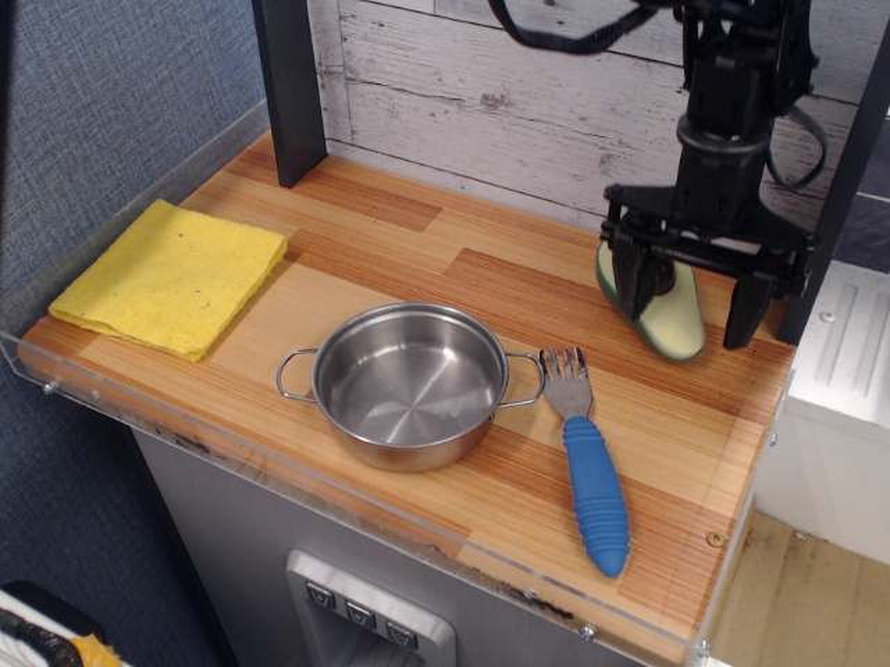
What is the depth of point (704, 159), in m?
0.375
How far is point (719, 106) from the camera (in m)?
0.358
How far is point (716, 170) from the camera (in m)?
0.375
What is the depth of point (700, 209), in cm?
39.0
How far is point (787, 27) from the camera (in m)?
0.323
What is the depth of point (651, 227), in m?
0.428
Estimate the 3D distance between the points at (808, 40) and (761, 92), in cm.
2.7
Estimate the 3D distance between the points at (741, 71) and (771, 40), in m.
0.031
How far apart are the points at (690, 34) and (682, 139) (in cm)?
4.4
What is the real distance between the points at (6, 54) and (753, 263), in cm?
34.5
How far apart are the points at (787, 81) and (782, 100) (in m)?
0.008
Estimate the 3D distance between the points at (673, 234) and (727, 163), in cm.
5.9
